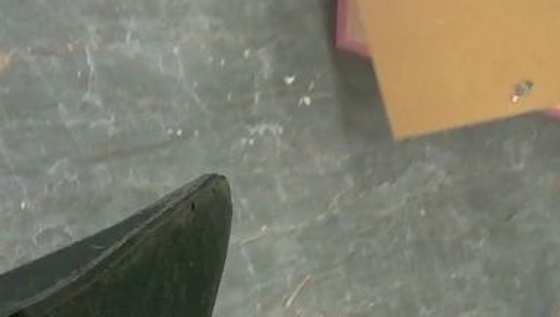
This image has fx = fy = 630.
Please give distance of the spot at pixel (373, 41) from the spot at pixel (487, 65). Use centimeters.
9.3 cm
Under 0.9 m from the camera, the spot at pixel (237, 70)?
yep
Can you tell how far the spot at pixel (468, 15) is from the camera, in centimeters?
49.9 cm
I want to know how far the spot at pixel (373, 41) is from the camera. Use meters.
0.497 m
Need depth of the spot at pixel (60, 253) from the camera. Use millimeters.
108 mm
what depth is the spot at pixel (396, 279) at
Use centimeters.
58.5 cm
